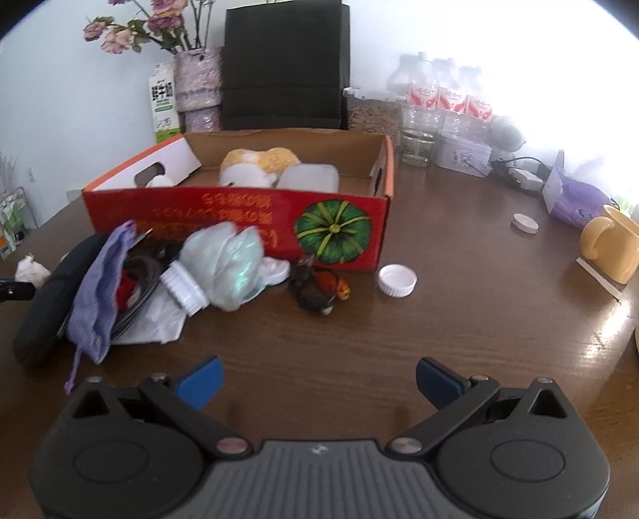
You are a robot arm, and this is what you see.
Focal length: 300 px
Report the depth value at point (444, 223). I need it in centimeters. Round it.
32
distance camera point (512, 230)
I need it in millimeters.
324
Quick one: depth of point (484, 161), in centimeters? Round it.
46
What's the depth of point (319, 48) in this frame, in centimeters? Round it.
42
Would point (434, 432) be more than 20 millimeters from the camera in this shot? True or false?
true
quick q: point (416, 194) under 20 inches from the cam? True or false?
true
